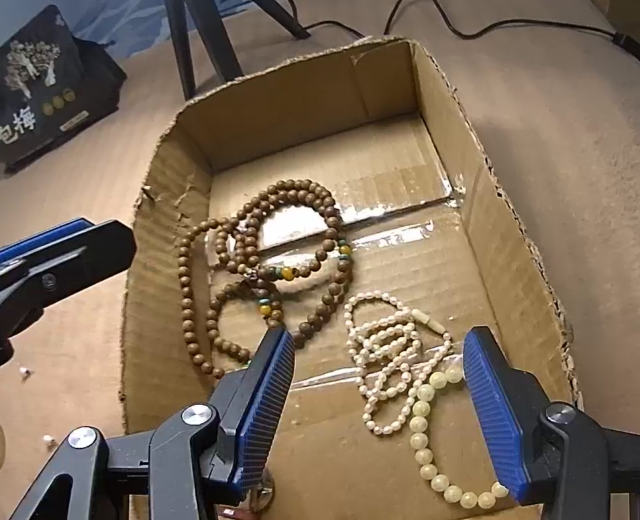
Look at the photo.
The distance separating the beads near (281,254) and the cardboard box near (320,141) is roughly 86 mm.
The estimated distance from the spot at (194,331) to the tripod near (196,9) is 219 mm.
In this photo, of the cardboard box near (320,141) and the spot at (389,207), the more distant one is the cardboard box near (320,141).
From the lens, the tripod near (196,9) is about 245 mm away.
